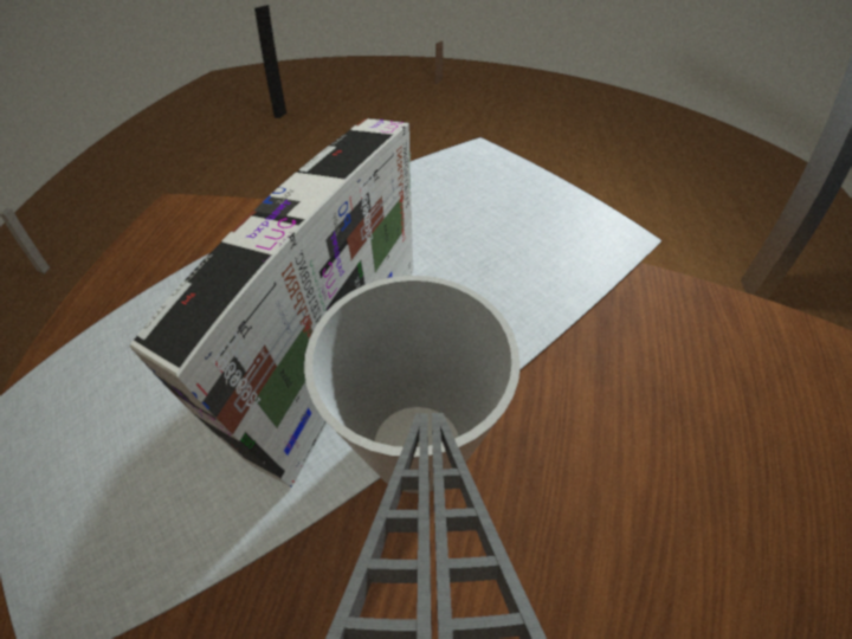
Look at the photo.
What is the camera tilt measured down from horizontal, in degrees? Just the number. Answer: 51
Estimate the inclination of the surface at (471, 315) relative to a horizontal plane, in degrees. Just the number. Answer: 83
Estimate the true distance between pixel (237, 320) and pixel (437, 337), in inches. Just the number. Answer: 3.6
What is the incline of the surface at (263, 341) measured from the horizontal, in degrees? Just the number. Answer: 90
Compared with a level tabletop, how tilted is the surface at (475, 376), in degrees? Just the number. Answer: 83
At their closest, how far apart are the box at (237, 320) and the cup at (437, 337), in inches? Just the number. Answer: 0.7
